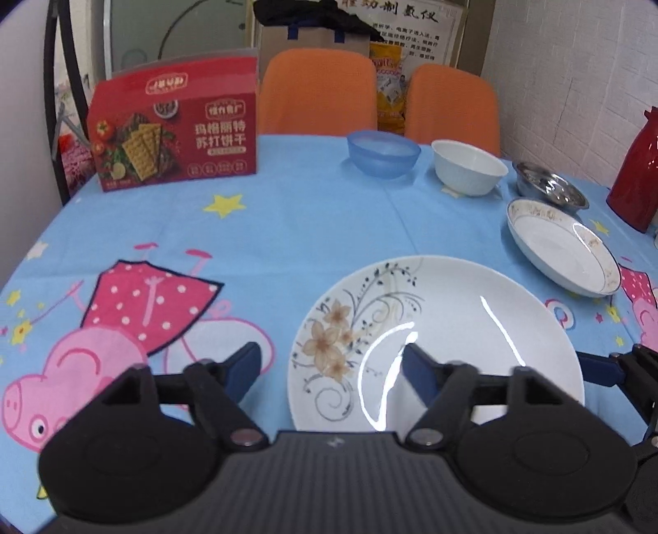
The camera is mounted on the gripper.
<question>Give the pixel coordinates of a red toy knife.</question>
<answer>No red toy knife in view</answer>
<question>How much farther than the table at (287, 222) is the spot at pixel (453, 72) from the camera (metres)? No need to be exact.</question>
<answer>0.53 meters</answer>
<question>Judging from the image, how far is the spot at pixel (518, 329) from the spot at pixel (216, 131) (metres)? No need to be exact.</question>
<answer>0.37 meters</answer>
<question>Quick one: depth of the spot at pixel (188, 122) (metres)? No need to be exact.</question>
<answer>0.30 meters</answer>
